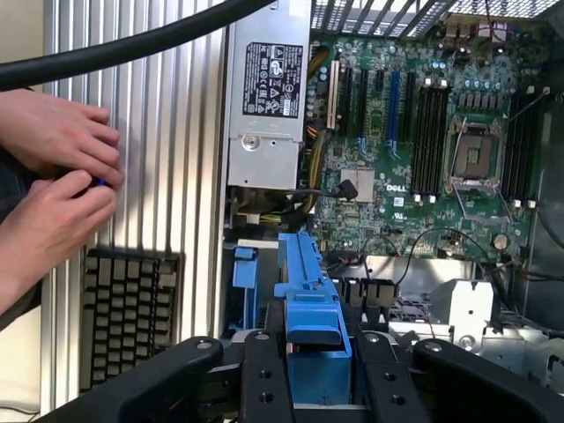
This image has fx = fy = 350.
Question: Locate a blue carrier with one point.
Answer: (310, 296)

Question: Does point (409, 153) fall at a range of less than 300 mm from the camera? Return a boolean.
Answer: false

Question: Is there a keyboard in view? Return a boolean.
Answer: true

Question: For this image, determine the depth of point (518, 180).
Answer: 466 mm

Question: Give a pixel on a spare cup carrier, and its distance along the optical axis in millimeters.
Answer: can't see any spare cup carrier

